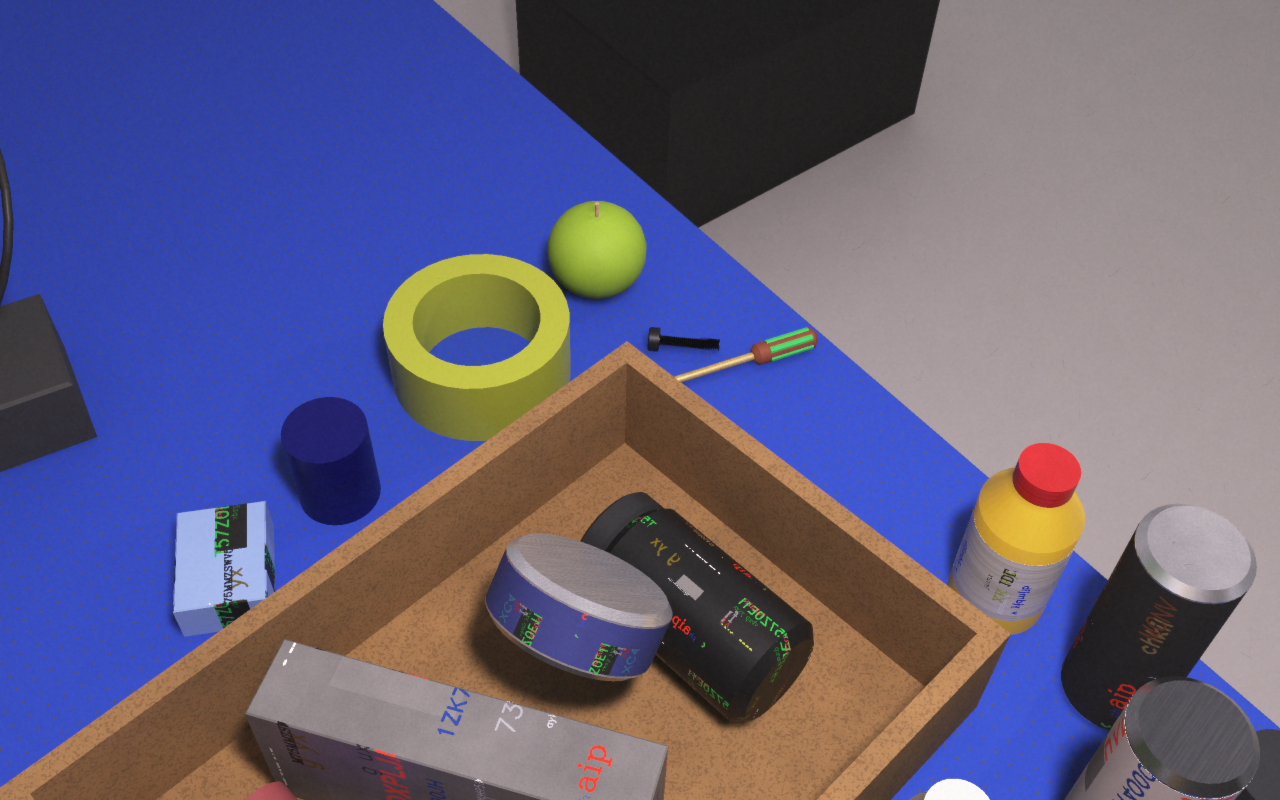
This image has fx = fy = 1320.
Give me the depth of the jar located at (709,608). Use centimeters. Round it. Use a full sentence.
The estimated depth of the jar located at (709,608) from the camera is 64 cm.

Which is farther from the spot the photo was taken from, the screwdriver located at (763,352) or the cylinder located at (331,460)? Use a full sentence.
Of the two, the screwdriver located at (763,352) and the cylinder located at (331,460), the farther is the screwdriver.

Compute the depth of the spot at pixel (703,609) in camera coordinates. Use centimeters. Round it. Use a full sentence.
The camera is separated from the spot at pixel (703,609) by 64 cm.

